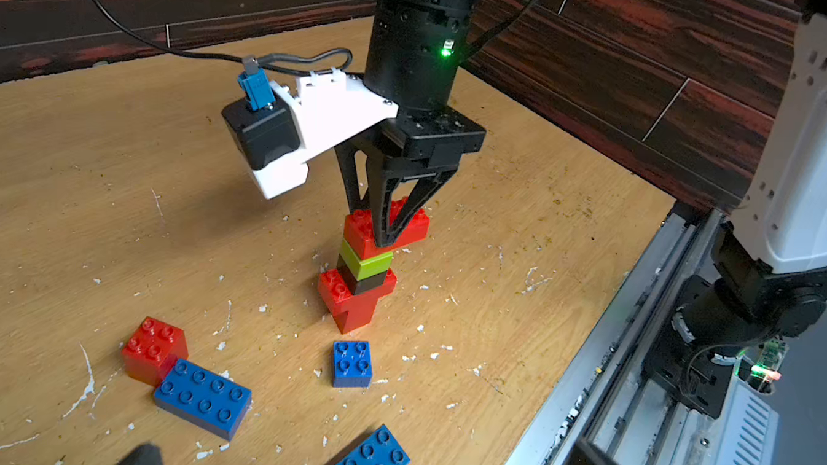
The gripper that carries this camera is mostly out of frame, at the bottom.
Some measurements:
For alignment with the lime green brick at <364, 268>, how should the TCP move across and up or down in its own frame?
It's 0.008 m right and 0.085 m down in the gripper's frame.
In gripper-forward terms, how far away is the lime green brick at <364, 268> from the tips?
Close to 0.213 m.
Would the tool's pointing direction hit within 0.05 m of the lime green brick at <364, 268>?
no
